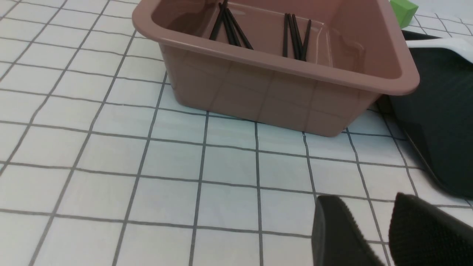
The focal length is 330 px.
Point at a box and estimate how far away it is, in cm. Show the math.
Pixel: (276, 92)
Edge pixels: (166, 68), (416, 68)
Span in pixels = 416 - 166 = 250 px
Real span ≈ 19.4 cm
Depth = focal length * real span / span in pixels = 330 * 19.4 / 250 = 25.6 cm
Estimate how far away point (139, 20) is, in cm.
23.9
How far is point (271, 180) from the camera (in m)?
0.266
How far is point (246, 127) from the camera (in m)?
0.304
